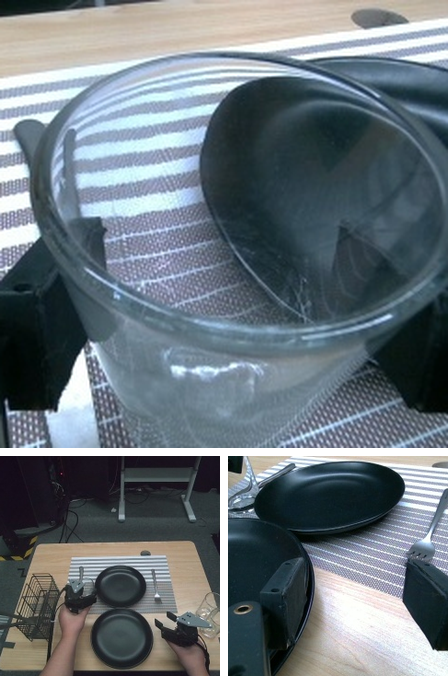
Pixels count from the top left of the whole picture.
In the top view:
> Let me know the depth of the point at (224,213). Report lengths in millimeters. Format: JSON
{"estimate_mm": 163}
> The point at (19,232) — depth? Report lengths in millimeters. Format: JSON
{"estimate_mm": 182}
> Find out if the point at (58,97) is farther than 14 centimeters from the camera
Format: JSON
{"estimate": true}
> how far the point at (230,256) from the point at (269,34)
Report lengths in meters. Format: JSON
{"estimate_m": 0.239}
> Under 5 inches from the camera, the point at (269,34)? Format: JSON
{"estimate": false}
